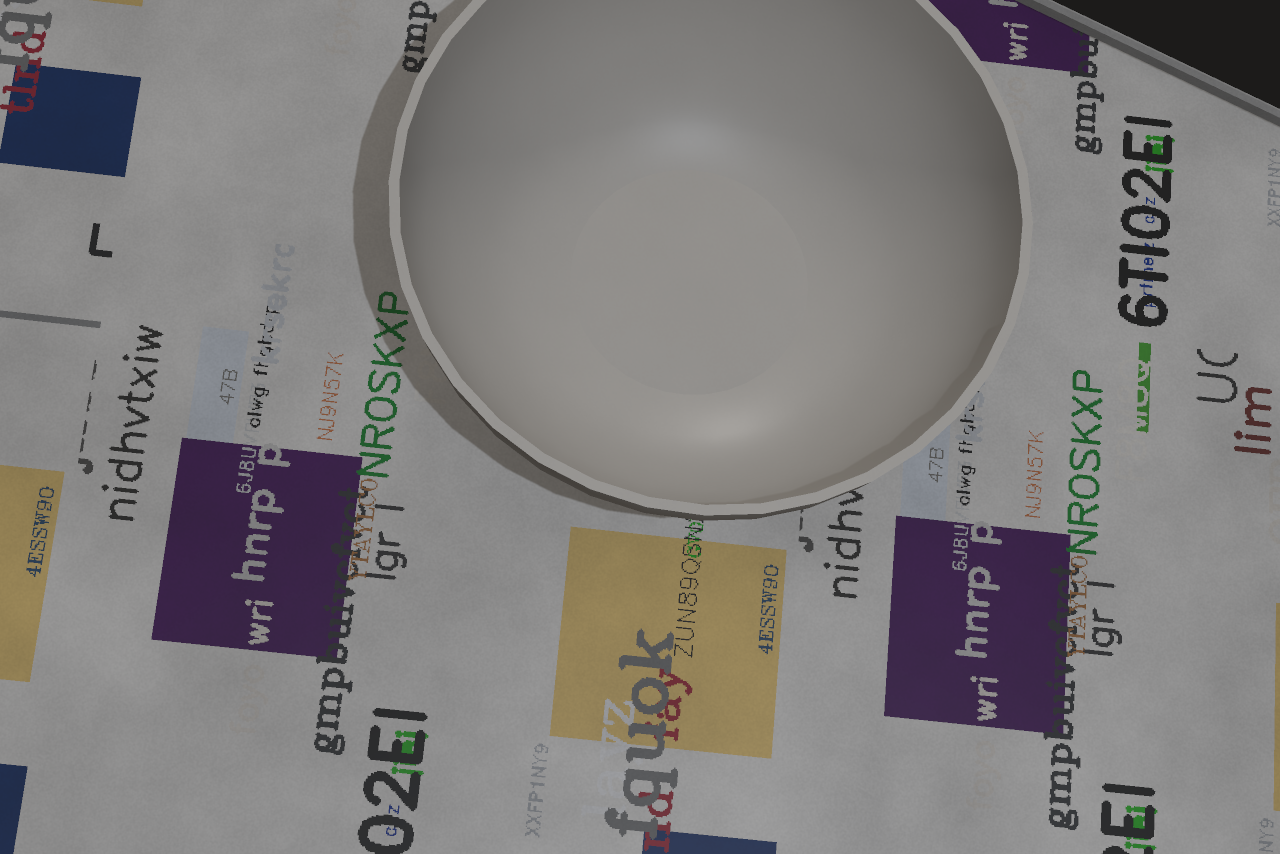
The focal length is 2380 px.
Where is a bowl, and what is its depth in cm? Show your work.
Location: (710, 240)
Opposite edges: (396, 260), (1029, 260)
Span in the image = 1029 - 396 = 633 px
True span ≈ 17.9 cm
Depth = focal length · true span / span in the image = 2380 · 17.9 / 633 = 67.3 cm
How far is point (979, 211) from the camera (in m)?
0.708
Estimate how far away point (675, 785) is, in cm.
69.7
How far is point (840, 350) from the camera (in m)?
0.732
